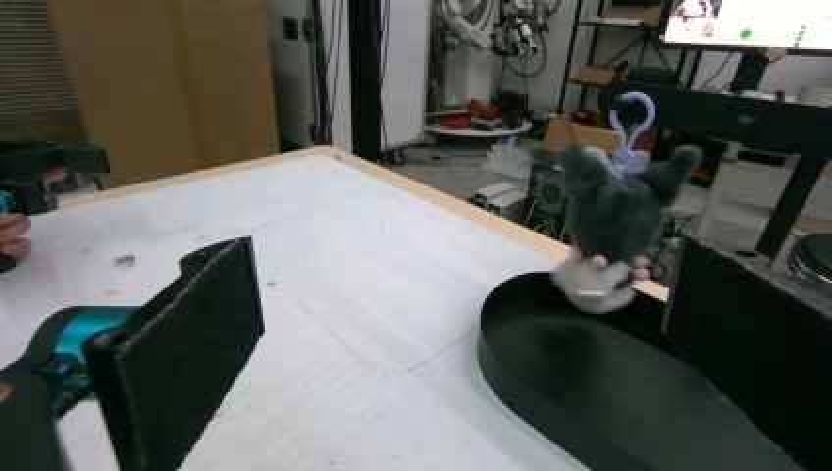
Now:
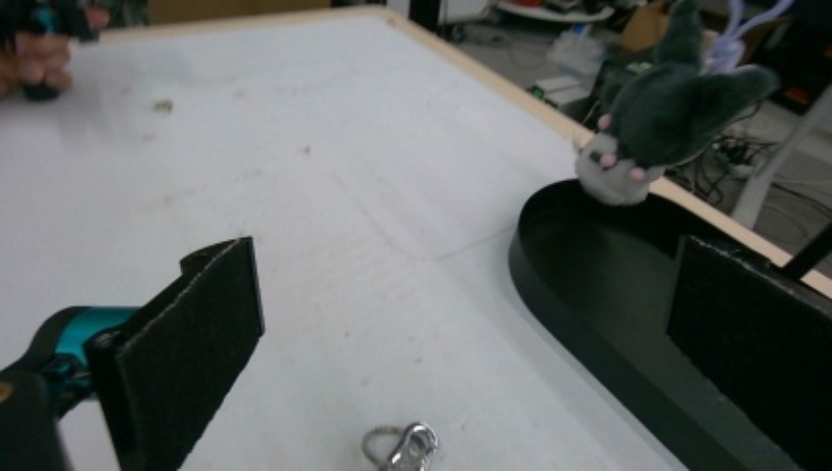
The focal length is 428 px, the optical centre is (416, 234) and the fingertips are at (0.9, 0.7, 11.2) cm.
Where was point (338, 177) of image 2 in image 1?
[304, 305]
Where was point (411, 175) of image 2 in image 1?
[374, 293]
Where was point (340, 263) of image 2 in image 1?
[315, 390]
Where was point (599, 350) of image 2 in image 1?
[581, 435]
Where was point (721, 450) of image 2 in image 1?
out of view
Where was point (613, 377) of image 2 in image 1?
[601, 462]
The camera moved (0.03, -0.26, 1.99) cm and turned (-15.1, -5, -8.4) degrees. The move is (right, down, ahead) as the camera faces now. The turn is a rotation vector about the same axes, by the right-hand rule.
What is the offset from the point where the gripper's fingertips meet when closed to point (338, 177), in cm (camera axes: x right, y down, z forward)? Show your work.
Same point in image 1: (304, 305)
Lens distortion: small
Corrected for the turn = (304, 305) rotated by (15.1, 5, 8.4) degrees = (343, 177)
Parallax in x = 343 - 338 = 5 px, too small to triangulate
Depth by eye ≈ 35.7 cm
Right of the camera = (x - centre x) × depth / focal length = (338 - 416) × 35.7 / 428 = -6.5 cm
Down from the camera = (y - centre y) × depth / focal length = (177 - 234) × 35.7 / 428 = -4.8 cm
Offset = (right, down, depth) - fingertips = (-6.5, -4.8, 35.7) - (0.9, 0.7, 11.2) = (-7.4, -5.5, 24.5) cm
If I closed now, would that point be between the fingertips? no
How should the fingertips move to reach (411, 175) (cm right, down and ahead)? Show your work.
Same point in image 1: (374, 293)
Lens distortion: small
Corrected for the turn = (374, 293) rotated by (15.1, 5, 8.4) degrees = (412, 176)
Parallax in x = 412 - 411 = 1 px, too small to triangulate
Depth by eye ≈ 36.8 cm
Right of the camera = (x - centre x) × depth / focal length = (411 - 416) × 36.8 / 428 = -0.4 cm
Down from the camera = (y - centre y) × depth / focal length = (175 - 234) × 36.8 / 428 = -5.1 cm
Offset = (right, down, depth) - fingertips = (-0.4, -5.1, 36.8) - (0.9, 0.7, 11.2) = (-1.3, -5.8, 25.6) cm
If I closed now, would that point be between the fingertips? no
